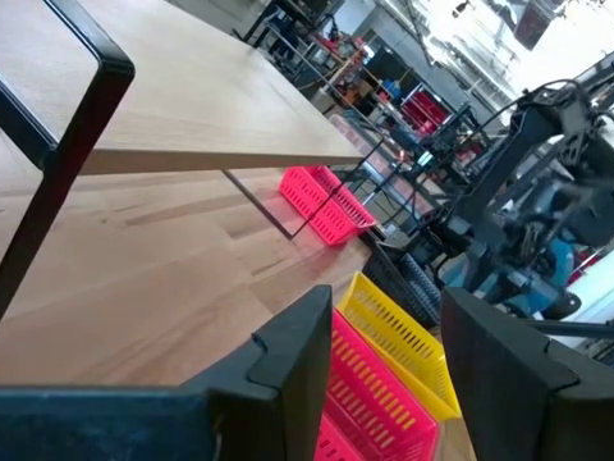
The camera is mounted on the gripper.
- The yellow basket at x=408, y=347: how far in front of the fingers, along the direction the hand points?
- about 0.322 meters
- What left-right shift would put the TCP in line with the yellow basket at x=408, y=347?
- right 0.051 meters
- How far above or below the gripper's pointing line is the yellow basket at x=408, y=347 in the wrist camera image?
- down 0.240 meters
